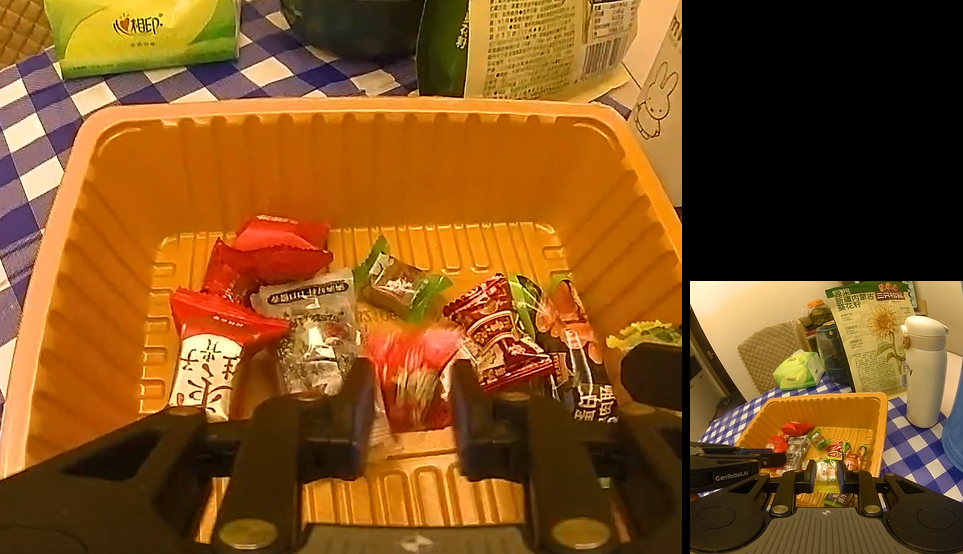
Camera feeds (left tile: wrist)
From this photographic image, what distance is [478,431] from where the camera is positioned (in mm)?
99

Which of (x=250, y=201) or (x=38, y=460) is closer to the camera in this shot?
(x=38, y=460)

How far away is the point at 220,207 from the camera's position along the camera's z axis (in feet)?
0.911

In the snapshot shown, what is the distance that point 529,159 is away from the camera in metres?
0.271

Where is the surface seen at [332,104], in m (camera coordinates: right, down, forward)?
(-0.005, -0.079, 0.253)

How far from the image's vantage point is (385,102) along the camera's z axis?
0.834 ft

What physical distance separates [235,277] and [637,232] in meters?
0.183

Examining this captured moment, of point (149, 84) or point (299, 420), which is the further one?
point (149, 84)

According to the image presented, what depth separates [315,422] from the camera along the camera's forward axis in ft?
0.329

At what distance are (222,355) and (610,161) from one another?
20.2 centimetres

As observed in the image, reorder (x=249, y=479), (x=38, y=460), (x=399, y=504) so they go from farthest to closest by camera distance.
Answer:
(x=399, y=504)
(x=38, y=460)
(x=249, y=479)

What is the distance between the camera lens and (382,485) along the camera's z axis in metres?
0.220

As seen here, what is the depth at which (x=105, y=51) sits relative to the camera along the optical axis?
34.0 cm

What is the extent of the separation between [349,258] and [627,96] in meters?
0.265

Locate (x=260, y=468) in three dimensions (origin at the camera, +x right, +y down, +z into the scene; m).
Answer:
(-0.012, 0.028, 0.079)

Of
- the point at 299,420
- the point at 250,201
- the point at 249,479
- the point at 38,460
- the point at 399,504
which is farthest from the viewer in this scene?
the point at 250,201

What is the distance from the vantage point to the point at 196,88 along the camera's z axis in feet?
1.168

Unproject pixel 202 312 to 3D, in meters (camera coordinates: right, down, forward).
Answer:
(-0.056, 0.014, 0.224)

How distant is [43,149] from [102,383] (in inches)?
7.34

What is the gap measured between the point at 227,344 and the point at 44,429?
77mm

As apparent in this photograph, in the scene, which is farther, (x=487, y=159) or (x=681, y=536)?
(x=487, y=159)

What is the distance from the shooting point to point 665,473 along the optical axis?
67 mm

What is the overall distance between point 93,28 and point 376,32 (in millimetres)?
190
